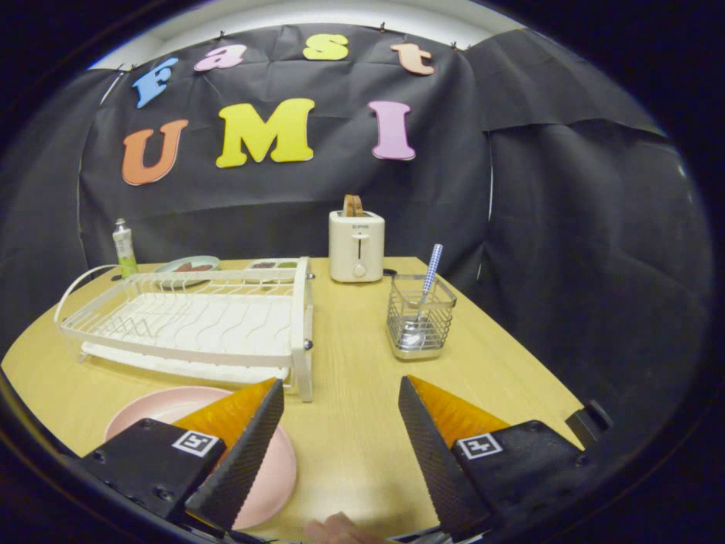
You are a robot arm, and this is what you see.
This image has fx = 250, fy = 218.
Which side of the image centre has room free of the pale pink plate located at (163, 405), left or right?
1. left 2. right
2
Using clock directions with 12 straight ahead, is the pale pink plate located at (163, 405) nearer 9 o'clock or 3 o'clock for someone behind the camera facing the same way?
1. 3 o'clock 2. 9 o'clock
2
